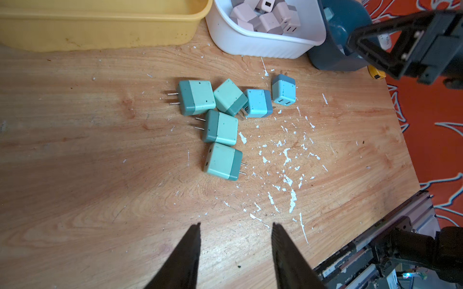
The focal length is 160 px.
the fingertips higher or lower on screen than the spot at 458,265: higher
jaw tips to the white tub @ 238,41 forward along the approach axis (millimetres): 225
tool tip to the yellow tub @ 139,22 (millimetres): 213
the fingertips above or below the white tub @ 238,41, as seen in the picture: below
